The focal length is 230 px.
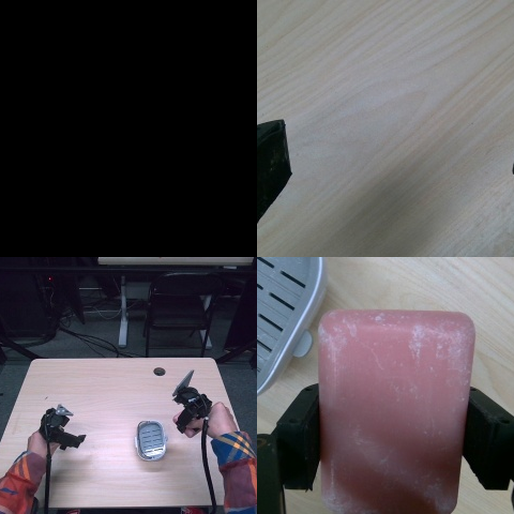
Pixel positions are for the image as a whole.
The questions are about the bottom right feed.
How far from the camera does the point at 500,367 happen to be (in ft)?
0.710

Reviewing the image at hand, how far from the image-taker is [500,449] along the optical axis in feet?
0.242

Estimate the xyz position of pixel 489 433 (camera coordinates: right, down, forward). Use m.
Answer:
(0.032, 0.015, 0.074)

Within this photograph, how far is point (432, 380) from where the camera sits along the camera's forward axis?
76mm

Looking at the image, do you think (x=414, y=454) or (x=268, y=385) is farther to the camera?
(x=268, y=385)

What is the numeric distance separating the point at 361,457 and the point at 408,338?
1.71 inches

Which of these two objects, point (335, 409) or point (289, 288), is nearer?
point (335, 409)

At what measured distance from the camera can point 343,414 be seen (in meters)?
0.079

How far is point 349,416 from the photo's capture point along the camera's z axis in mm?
78

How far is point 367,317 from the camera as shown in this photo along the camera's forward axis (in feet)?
0.242

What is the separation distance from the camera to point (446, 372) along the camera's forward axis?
0.249ft

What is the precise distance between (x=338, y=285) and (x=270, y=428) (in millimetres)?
143

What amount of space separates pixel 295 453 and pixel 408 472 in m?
0.039

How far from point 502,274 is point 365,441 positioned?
195 mm

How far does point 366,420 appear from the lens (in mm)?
79

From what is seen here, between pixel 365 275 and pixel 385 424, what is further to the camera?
pixel 365 275

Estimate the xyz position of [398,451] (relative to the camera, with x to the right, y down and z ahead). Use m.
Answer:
(0.004, 0.023, 0.081)
